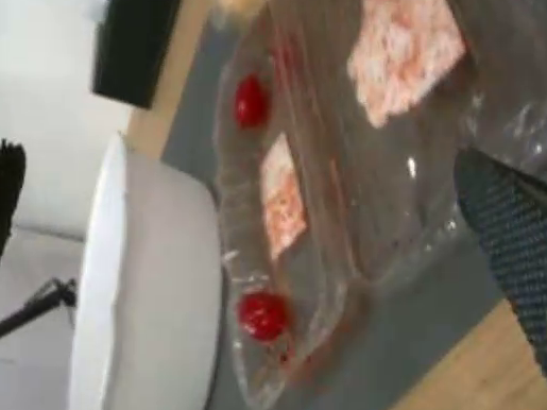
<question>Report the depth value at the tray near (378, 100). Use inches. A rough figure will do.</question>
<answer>~11 in.</answer>
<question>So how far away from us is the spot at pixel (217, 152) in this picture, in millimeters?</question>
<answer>~399 mm.</answer>
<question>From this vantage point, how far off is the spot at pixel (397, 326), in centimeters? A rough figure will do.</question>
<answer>~27 cm.</answer>
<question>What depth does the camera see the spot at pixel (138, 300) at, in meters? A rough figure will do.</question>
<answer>~0.37 m.</answer>
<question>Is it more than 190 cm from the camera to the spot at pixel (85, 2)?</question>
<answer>Nope.</answer>
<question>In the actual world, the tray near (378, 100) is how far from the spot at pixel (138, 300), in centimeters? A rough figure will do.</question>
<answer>~21 cm.</answer>
